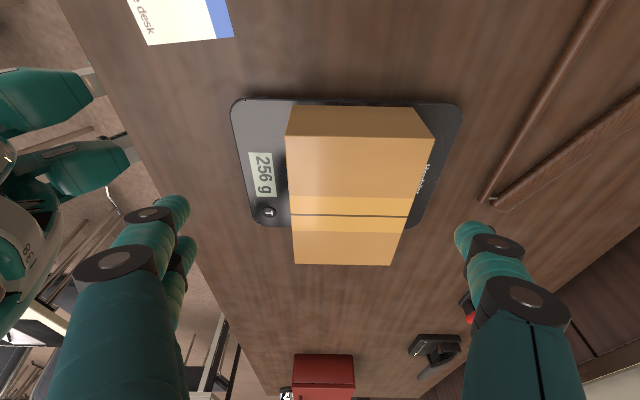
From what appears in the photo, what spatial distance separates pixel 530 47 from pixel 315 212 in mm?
229

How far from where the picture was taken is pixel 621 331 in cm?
38.3

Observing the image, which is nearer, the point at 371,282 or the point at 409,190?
the point at 409,190

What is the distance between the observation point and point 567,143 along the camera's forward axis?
0.258 m

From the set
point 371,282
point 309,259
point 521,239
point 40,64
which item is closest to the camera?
point 309,259

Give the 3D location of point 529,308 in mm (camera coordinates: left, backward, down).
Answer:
(-58, -68, 30)

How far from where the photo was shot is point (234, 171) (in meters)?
0.294

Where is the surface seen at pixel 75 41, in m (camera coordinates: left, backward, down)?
(0.970, -0.982, -0.628)

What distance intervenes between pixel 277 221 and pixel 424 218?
201mm

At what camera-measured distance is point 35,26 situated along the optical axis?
95.0cm

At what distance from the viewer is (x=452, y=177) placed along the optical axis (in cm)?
29.7

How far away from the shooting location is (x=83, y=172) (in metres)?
0.639

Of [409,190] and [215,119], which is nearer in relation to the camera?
[409,190]

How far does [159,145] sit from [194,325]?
10.386 feet

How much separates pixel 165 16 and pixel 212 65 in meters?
0.044

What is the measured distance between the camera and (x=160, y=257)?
79 millimetres

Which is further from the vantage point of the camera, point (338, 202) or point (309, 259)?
point (309, 259)

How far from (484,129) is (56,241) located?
73.4 centimetres

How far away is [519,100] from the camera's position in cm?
23.6

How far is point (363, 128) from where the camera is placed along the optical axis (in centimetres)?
18.9

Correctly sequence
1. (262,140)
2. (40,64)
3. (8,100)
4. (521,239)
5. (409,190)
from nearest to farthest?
(409,190)
(262,140)
(521,239)
(8,100)
(40,64)

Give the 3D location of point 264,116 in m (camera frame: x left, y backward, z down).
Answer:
(0.052, -0.231, -0.078)

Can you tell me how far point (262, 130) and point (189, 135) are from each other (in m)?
0.087
